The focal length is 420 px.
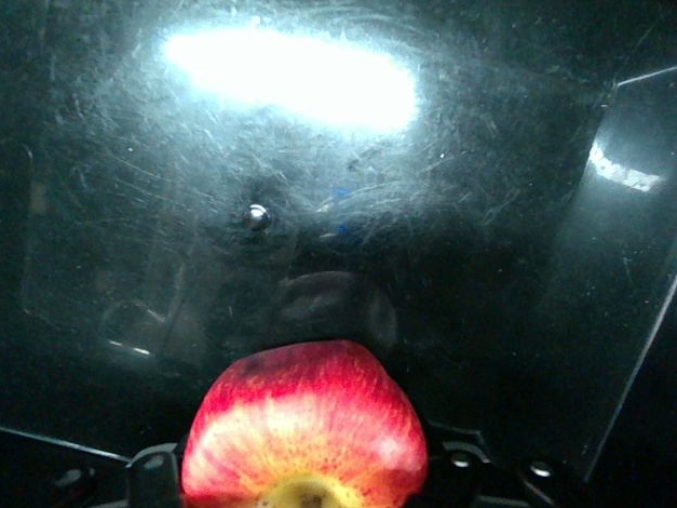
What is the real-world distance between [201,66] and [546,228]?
0.430 feet

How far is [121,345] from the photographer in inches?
6.30

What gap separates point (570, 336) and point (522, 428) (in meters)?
0.041

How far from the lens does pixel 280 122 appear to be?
14.3 cm

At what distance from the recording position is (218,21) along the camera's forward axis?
0.450 feet

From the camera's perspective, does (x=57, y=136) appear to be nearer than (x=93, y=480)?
No

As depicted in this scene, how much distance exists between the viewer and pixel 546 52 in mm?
136

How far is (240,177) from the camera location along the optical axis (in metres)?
0.147

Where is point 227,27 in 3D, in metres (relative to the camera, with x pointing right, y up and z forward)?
(-0.037, 0.074, 0.138)

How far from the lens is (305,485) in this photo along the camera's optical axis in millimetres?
98

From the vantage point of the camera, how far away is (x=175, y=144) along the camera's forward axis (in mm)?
145

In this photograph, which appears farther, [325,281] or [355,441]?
[325,281]

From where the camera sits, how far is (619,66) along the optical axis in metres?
0.136

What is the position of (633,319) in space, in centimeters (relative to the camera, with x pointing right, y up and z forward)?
(10.9, -2.4, 15.2)

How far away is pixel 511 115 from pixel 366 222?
0.060 metres

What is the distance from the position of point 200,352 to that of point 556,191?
0.142m

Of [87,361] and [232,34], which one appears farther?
[87,361]

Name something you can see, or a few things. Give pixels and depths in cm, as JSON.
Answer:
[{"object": "apple", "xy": [306, 428], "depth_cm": 9.7}]
